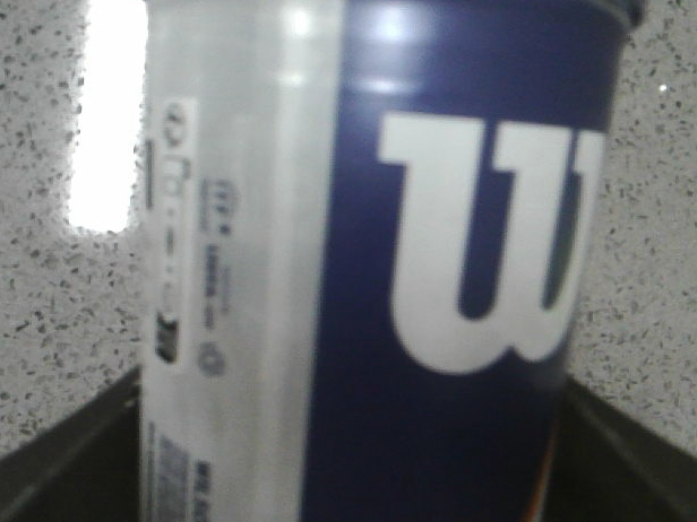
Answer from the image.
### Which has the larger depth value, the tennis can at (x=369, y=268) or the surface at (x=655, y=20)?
I'd go with the surface at (x=655, y=20).

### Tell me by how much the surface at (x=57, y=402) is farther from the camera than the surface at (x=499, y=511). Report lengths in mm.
61 millimetres, approximately.

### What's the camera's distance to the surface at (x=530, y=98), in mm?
It's roughly 66 millimetres from the lens.

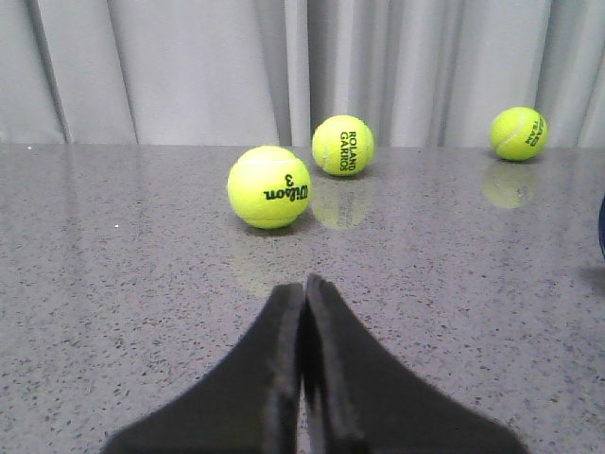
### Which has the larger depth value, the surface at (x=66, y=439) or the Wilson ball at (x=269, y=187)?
I'd go with the Wilson ball at (x=269, y=187).

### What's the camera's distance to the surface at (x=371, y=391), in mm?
It's roughly 65 millimetres from the lens.

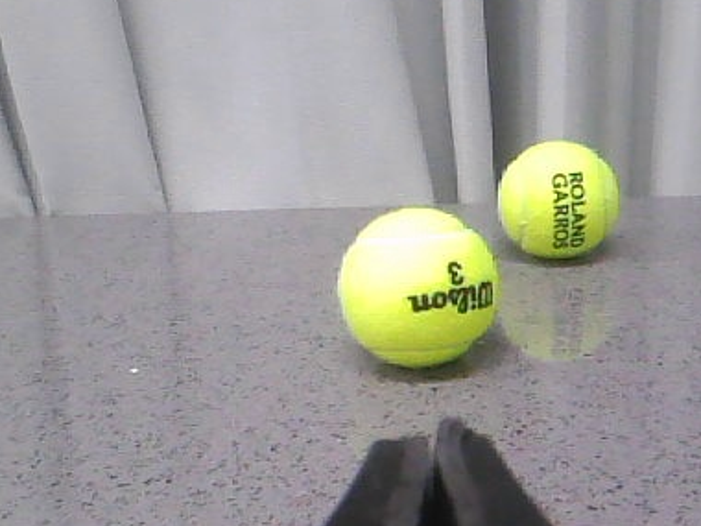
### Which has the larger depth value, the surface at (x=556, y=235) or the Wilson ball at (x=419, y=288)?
I'd go with the surface at (x=556, y=235).

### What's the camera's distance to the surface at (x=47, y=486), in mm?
It's roughly 316 millimetres from the lens.

